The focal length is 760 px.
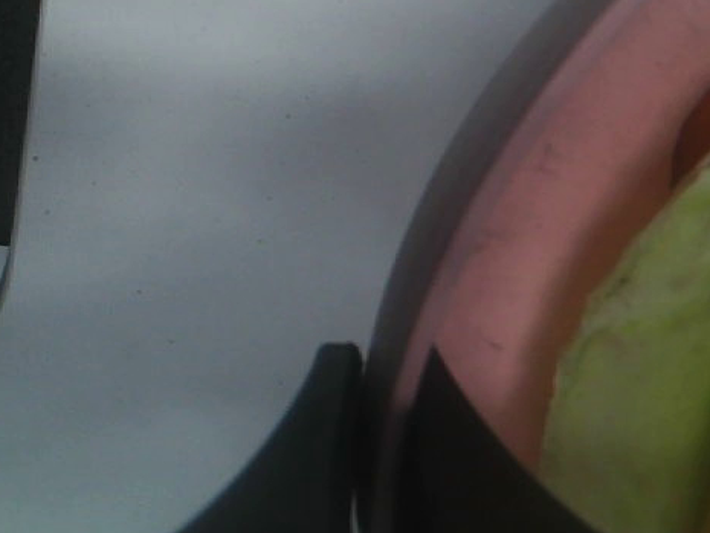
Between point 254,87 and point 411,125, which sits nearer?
point 254,87

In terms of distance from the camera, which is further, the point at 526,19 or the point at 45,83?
the point at 526,19

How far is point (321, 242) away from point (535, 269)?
0.14 metres

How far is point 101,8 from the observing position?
20.6cm

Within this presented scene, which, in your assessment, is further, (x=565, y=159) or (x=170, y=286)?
(x=170, y=286)

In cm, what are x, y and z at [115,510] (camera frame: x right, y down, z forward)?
(-8.1, 8.2, 27.2)

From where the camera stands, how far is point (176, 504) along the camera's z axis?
0.28 m

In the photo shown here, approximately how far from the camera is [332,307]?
272mm

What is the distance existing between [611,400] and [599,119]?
4.7cm

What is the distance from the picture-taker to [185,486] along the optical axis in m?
0.28

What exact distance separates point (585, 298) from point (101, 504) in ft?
0.66

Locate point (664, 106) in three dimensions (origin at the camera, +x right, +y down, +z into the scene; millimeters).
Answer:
(49, -25, 118)

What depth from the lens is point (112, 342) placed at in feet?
0.81

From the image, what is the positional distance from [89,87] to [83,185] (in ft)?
0.10

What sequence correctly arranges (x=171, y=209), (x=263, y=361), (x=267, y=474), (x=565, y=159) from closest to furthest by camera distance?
(x=267, y=474) → (x=565, y=159) → (x=171, y=209) → (x=263, y=361)

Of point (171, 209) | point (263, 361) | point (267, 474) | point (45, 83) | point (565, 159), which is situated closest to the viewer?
point (267, 474)

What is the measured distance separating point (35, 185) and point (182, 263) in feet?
0.16

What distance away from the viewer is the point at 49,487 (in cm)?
25.9

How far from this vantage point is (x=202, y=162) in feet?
0.76

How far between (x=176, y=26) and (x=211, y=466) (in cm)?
15.3

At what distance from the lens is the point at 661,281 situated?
12.4 cm

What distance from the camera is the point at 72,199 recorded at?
0.736 ft

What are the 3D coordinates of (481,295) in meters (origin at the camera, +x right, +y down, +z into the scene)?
(0.021, 0.005, 0.124)
